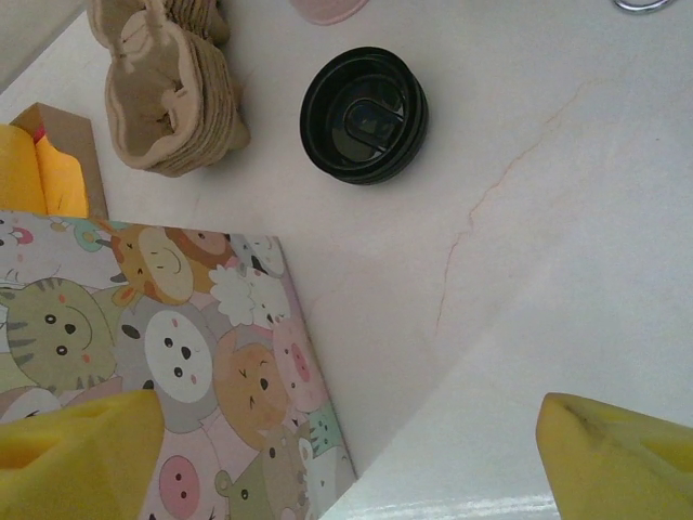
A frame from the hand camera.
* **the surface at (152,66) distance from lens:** 13.9 in
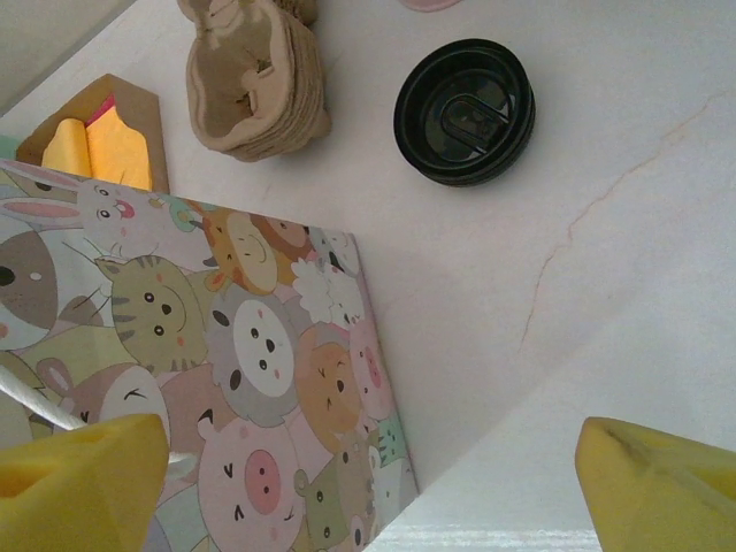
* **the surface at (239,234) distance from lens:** 10.0 in
